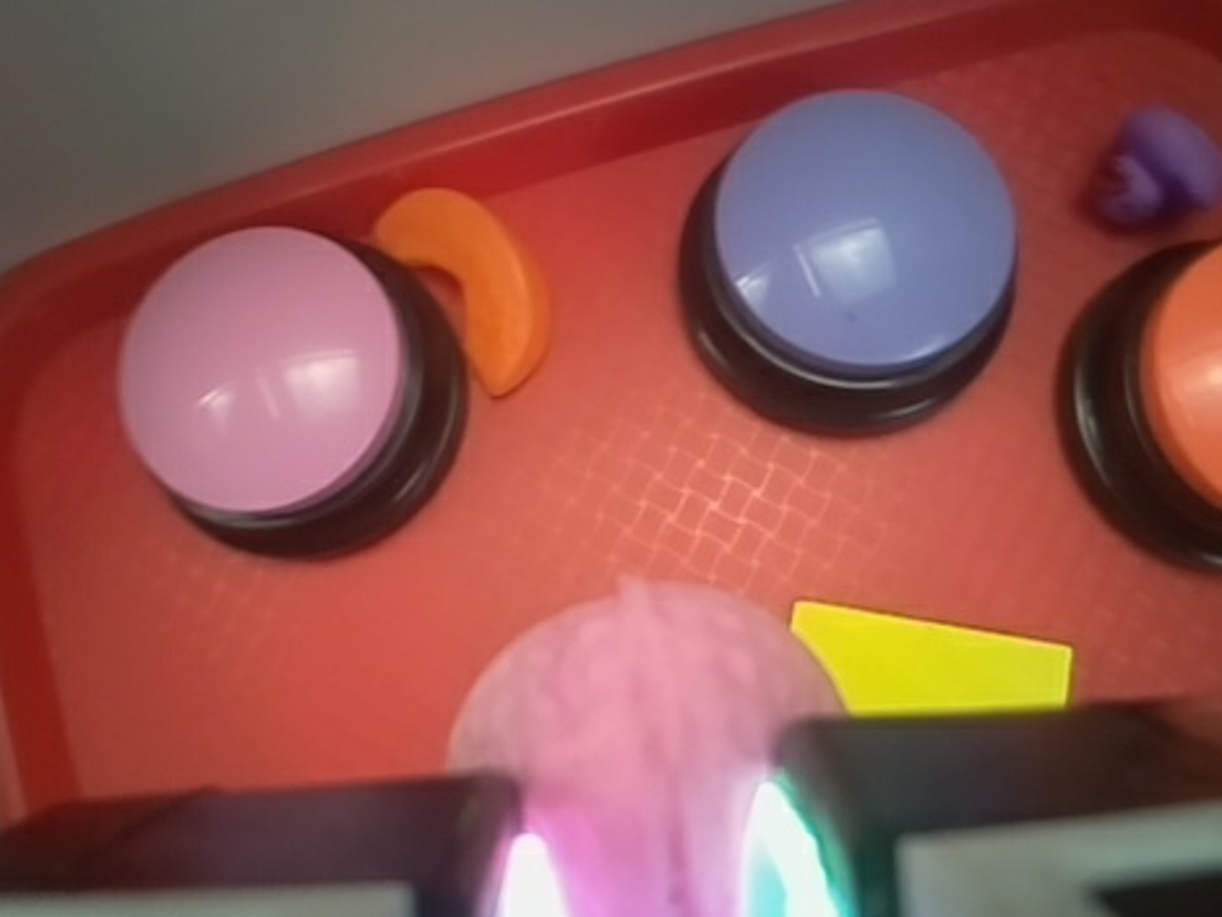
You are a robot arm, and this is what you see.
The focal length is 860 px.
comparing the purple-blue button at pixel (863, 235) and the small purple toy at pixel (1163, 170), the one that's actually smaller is the small purple toy.
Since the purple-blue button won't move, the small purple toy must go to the left in the image to meet it.
